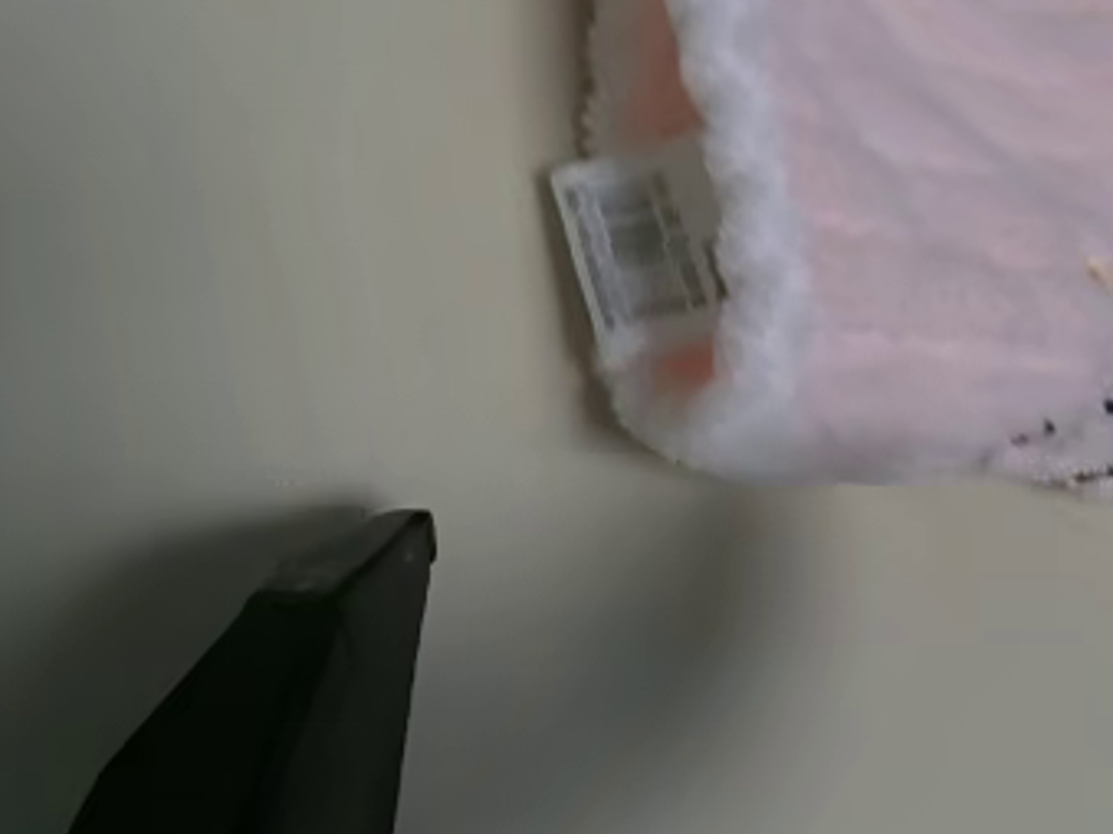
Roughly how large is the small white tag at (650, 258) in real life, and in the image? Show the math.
Real span ~ 2.4 cm
Edge pixels: (622, 155), (674, 345)
Apparent span = sqrt((674 - 622)**2 + (345 - 155)**2) = 197 px
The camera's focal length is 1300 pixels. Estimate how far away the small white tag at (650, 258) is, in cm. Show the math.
Depth = focal length * real span / apparent span = 1300 * 2.4 / 197 = 15.8 cm
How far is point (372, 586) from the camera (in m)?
0.104
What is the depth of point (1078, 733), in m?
0.220
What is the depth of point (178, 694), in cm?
8.7
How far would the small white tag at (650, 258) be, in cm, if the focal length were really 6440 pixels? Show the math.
Depth = focal length * real span / apparent span = 6440 * 2.4 / 197 = 78.5 cm
